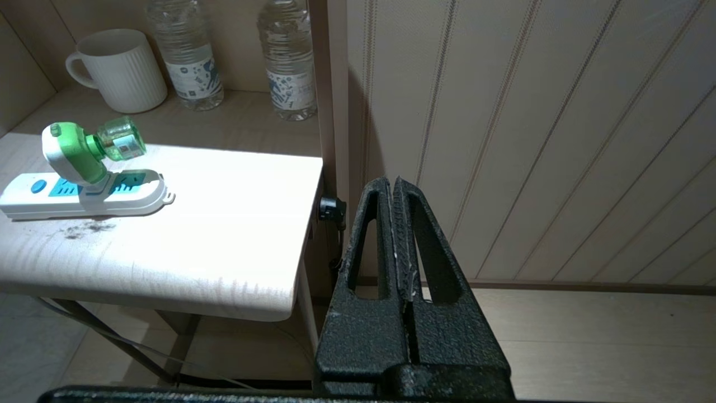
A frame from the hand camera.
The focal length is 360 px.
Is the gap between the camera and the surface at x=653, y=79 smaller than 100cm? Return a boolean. true
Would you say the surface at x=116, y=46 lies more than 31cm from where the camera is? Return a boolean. true
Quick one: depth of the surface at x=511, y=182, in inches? 28.3in
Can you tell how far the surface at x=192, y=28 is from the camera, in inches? 18.4in
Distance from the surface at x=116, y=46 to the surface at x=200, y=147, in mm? 211mm
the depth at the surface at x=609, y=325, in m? 1.005m
